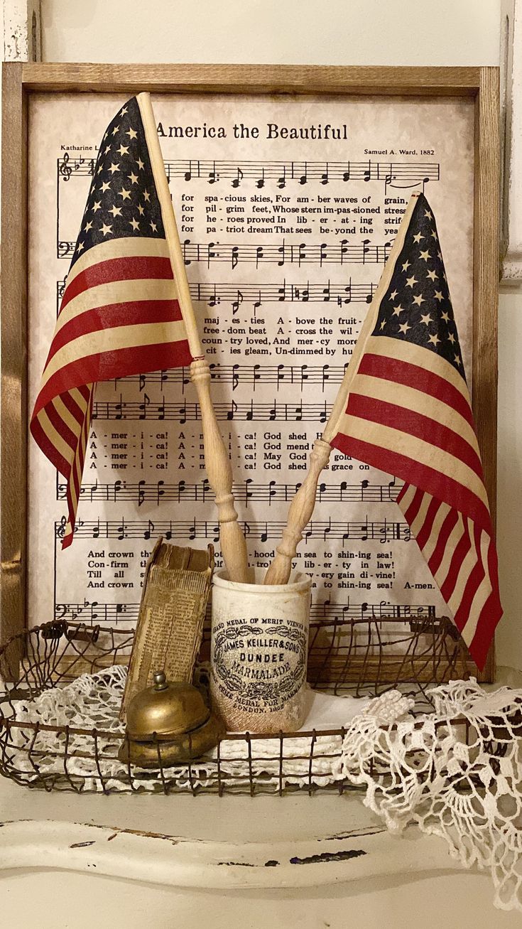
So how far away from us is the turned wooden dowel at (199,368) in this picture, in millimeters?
About 913 millimeters.
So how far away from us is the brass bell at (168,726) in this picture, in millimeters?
About 821 millimeters.
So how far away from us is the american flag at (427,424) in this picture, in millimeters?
About 860 millimeters.
